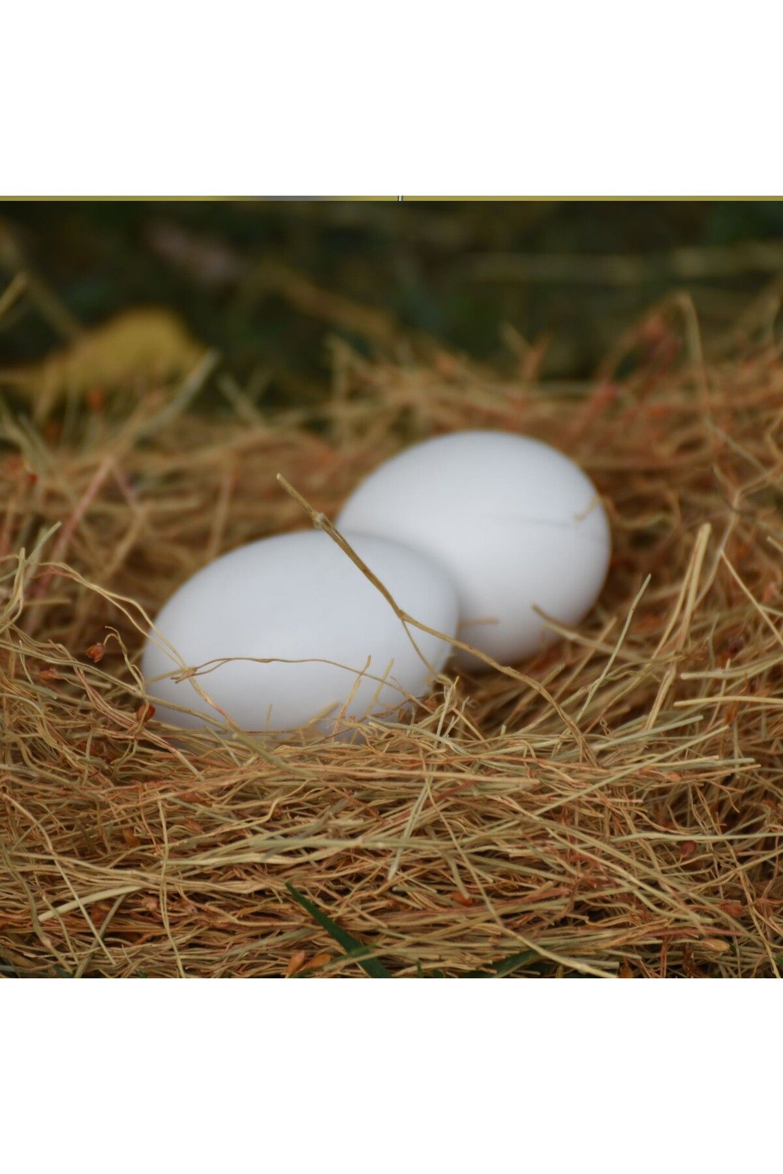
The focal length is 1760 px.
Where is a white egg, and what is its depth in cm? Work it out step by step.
Location: (302, 632)
Edge pixels: (142, 662), (455, 606)
Apparent size = sqrt((455 - 142)^2 + (662 - 606)^2) = 318 px
Real size ≈ 5.7 cm
Distance = focal length * real size / apparent size = 1760 * 5.7 / 318 = 31.5 cm
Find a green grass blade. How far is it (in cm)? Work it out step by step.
Location: (342, 937)
Edge pixels: (286, 884), (391, 977)
Apparent size = sqrt((391 - 286)^2 + (977 - 884)^2) = 140 px
Real size ≈ 2.2 cm
Distance = focal length * real size / apparent size = 1760 * 2.2 / 140 = 27.7 cm
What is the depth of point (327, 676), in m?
0.311
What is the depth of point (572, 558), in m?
0.344
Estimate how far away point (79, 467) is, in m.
0.397
